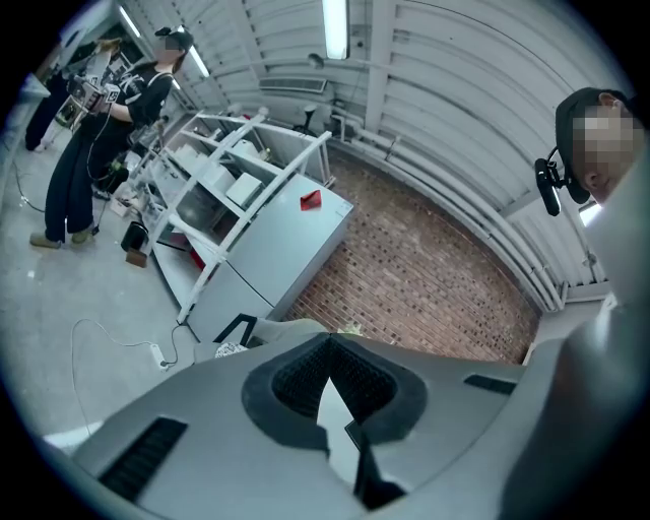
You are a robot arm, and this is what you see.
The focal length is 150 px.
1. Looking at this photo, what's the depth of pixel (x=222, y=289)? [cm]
Around 96.9 cm
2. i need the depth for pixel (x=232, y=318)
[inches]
Around 36.4 in
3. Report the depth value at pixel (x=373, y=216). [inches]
Around 65.4 in
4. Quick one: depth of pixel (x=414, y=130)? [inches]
Around 53.2 in
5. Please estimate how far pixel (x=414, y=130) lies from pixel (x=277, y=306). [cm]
Around 231.8 cm
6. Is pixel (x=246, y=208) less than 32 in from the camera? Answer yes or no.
No
